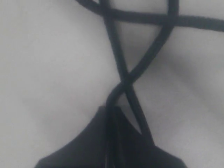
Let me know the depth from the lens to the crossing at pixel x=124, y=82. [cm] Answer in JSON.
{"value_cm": 11.8}
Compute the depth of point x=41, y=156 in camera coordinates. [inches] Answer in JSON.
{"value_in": 5.4}
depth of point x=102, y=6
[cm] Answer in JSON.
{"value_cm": 11.5}
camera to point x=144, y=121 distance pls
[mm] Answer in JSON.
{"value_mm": 118}
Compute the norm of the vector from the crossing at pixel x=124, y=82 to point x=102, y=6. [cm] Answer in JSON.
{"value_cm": 5.3}
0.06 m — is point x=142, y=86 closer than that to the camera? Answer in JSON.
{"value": false}
